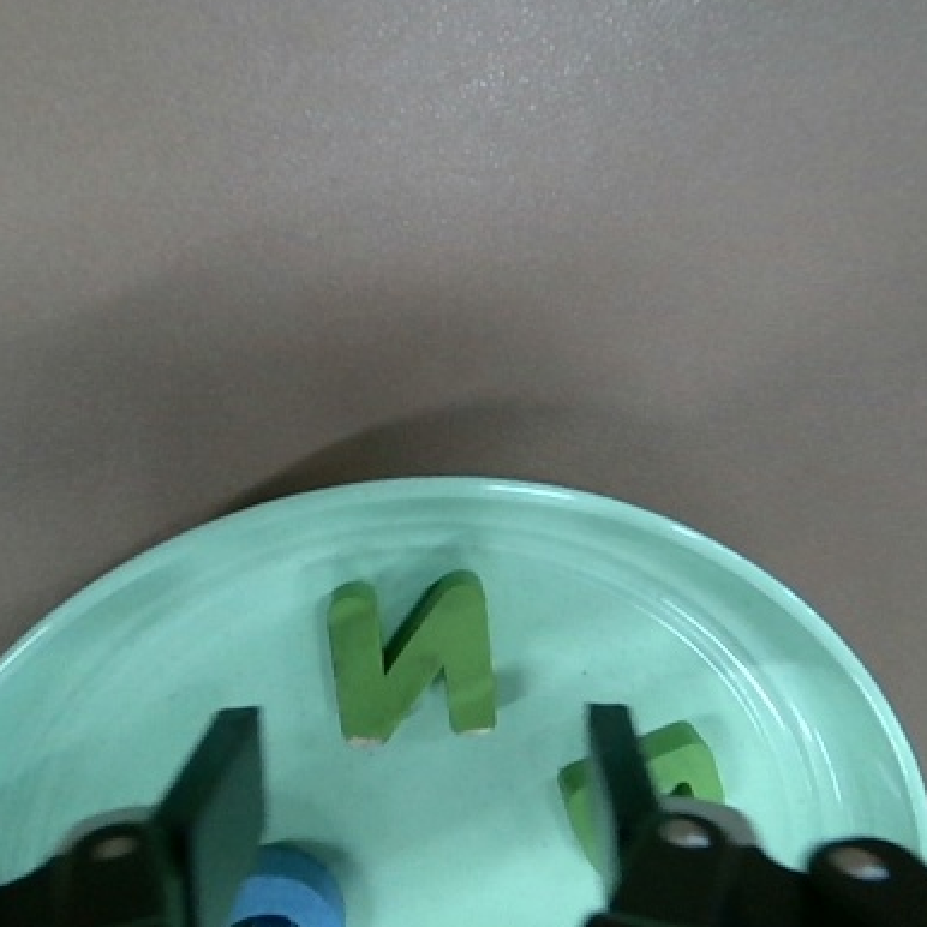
The gap between the jaw tips and the green letter seen at (443, 640) is about 0.8 inches.
Looking down the gripper's axis, the fingertips are behind the green plate seen at (469, 884) by 0.9 inches.
Judging by the wrist camera, the tool tip reaches alignment with the green plate seen at (469, 884) by moving down.
